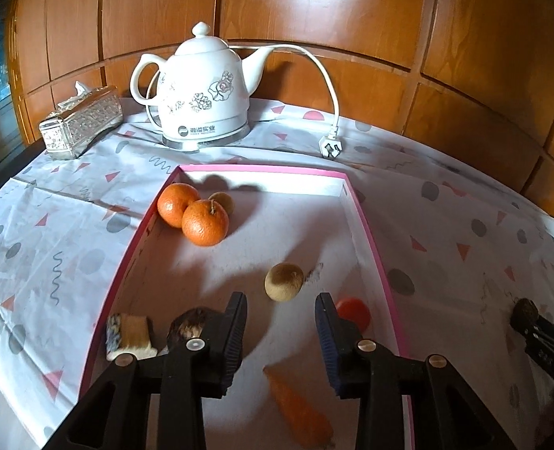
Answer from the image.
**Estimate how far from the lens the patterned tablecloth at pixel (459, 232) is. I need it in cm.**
~25.9cm

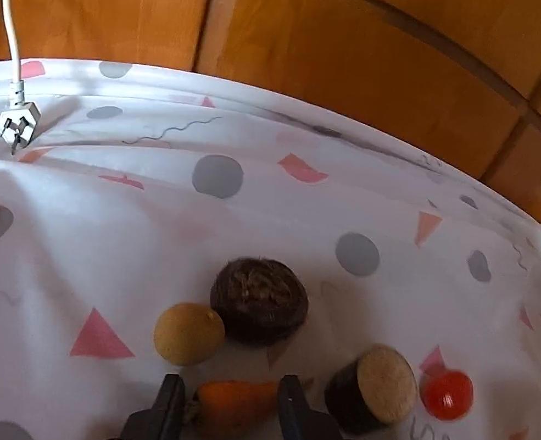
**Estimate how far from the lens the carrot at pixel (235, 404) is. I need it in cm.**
~9.9cm

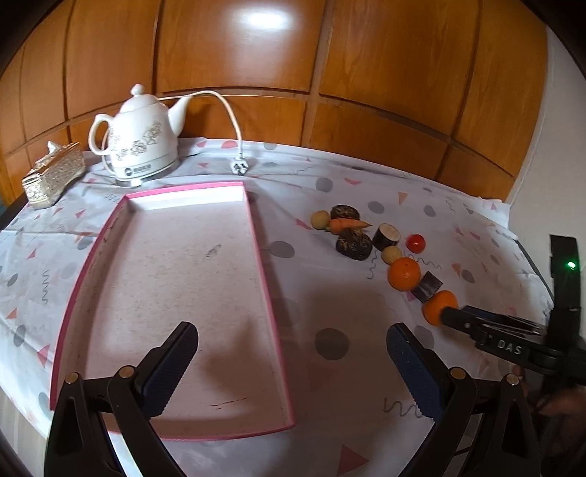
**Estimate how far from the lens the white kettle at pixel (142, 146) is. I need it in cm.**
~31.4cm

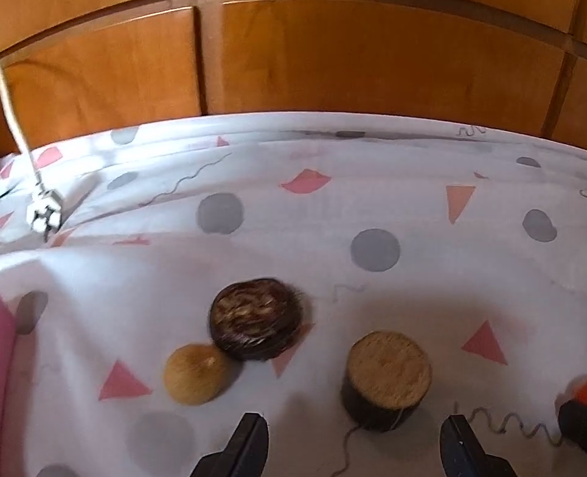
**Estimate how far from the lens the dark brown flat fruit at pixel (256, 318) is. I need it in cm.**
~15.9cm

